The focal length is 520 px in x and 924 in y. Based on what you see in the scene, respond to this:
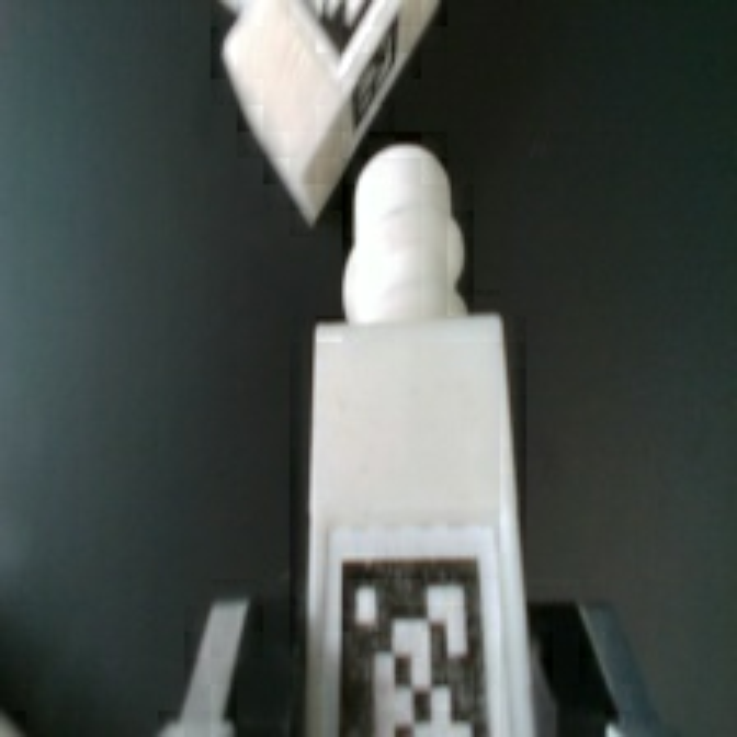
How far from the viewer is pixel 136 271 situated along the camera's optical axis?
171 mm

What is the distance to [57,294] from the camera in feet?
0.56

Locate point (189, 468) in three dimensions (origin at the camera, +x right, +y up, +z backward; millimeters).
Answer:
(-60, -19, -169)

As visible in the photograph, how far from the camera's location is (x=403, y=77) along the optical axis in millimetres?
179

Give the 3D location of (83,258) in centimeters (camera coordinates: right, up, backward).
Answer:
(-9.5, 1.9, -17.1)

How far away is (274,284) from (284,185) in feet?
0.06

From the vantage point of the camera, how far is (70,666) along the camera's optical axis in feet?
0.54

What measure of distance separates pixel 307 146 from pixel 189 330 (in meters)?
0.06

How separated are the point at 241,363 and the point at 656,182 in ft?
0.48

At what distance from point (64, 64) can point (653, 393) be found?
20.8cm

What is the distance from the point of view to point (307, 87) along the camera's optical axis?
0.493ft

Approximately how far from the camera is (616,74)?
7.13 inches

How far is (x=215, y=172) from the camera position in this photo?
17.4 centimetres

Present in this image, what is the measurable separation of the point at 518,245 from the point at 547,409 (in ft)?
0.11

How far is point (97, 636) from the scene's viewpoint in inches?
6.52

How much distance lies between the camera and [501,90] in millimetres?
179

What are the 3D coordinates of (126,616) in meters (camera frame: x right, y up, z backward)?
(-0.079, -0.046, -0.166)

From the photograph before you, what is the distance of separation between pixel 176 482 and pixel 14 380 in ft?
0.18
